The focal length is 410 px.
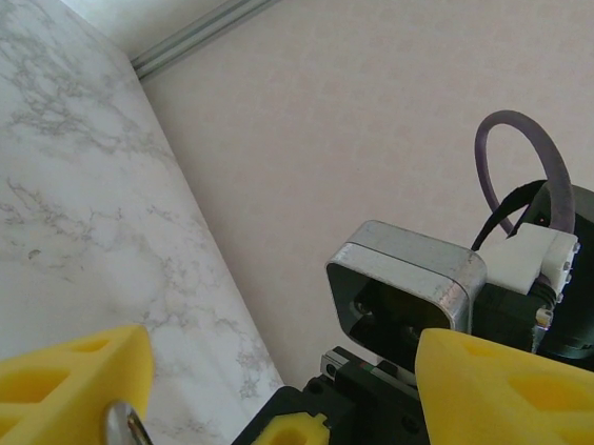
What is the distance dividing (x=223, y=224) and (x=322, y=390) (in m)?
0.620

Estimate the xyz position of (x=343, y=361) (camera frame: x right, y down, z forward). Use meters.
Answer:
(0.020, 0.059, 0.177)

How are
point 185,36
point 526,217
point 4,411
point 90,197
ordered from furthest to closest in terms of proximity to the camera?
point 185,36
point 90,197
point 526,217
point 4,411

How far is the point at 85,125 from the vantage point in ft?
1.525

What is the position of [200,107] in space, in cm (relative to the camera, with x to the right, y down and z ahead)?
(-18.4, -21.9, 77.7)

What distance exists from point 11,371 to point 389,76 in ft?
2.482

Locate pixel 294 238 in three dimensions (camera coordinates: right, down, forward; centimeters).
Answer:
(-0.5, 2.8, 74.6)

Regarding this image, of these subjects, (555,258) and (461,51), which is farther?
(461,51)

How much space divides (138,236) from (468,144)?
21.97 inches

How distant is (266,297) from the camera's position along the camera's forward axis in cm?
74.6

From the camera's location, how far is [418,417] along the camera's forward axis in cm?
14.4

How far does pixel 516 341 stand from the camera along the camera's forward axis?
11.1 centimetres

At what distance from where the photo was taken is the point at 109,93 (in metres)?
0.577

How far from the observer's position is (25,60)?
40.8cm

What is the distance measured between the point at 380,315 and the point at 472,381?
0.192 feet

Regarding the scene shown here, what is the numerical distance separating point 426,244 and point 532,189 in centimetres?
11.3

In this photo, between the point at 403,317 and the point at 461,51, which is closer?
the point at 403,317

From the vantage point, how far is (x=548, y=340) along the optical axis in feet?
0.588

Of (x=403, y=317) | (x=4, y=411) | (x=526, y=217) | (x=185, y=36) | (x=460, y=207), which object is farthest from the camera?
(x=185, y=36)

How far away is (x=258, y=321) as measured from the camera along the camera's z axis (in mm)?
745

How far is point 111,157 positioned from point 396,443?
1.493 ft

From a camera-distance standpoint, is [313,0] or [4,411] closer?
[4,411]

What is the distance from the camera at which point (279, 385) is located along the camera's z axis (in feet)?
2.174
